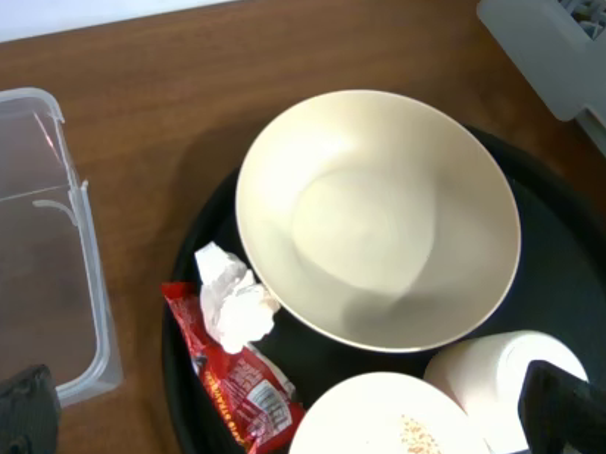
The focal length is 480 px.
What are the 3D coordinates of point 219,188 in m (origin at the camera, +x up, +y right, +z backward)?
(0.029, -0.062, -0.356)

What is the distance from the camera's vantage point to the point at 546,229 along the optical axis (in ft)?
1.33

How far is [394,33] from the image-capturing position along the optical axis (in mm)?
489

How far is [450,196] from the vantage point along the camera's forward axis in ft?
1.27

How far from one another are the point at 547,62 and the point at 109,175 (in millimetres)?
411

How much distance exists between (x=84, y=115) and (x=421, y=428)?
0.36m

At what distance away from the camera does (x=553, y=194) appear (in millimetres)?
411

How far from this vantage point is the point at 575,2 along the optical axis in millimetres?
421

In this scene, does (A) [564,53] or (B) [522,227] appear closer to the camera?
(B) [522,227]

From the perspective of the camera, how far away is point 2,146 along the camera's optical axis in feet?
1.03

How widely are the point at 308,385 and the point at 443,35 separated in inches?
14.97

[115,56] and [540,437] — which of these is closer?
[540,437]

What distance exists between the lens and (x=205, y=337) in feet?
1.00

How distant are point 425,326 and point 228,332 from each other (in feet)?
0.43

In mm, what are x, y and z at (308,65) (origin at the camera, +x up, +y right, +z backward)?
(155, 5, -455)

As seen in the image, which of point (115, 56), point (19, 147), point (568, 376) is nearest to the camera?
point (568, 376)

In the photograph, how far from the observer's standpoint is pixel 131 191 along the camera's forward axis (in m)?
0.37

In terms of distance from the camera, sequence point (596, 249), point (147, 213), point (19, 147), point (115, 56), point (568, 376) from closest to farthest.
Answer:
point (568, 376), point (19, 147), point (147, 213), point (596, 249), point (115, 56)

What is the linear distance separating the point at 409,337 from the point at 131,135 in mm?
272

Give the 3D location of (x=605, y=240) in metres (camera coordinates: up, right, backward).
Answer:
(-0.011, 0.250, -0.398)

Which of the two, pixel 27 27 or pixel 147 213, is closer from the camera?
pixel 147 213

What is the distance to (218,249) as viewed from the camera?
1.031 ft

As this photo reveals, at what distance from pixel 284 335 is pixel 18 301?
0.610ft
